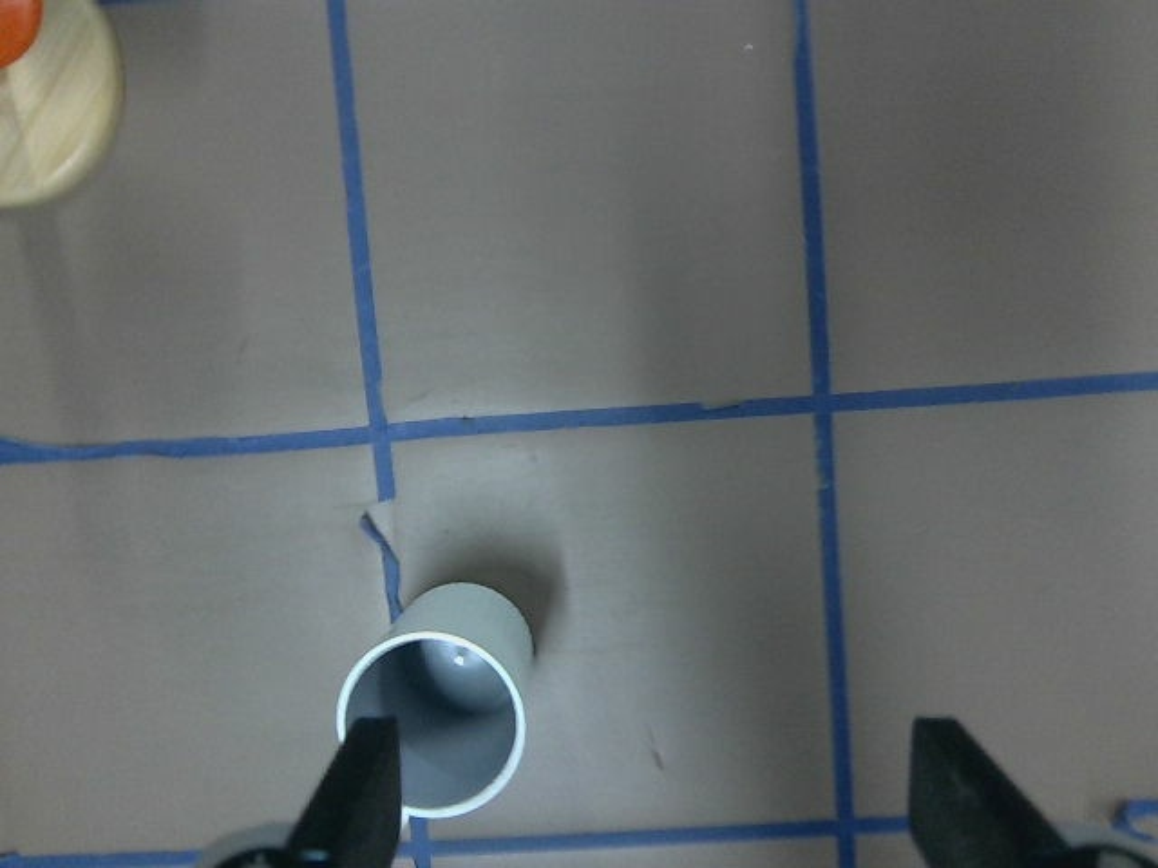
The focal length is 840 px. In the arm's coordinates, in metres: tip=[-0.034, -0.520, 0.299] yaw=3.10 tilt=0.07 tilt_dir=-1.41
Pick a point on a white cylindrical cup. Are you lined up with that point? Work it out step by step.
White cylindrical cup: at (447, 669)
Spot straight below the gripper: (619, 517)
Offset right in the picture ≈ -0.096 m
Offset up in the picture ≈ -0.082 m
Picture right, in the arm's axes = (cos(yaw), sin(yaw)) = (cos(3.10), sin(3.10)) = (-0.999, 0.042)
Picture up, in the arm's axes = (-sin(yaw), cos(yaw)) = (-0.042, -0.999)
Move = offset right · picture right + offset up · picture up = -0.096 · (-0.999, 0.042) + (-0.082) · (-0.042, -0.999) = (0.099, 0.078) m
Goal = tip + move = (-0.034, -0.520) + (0.099, 0.078) = (0.065, -0.442) m
Length of the move = √(0.099² + 0.078²) = 0.126 m
Lined up (within 0.02 m)? 0.126 ≥ 0.02, so no
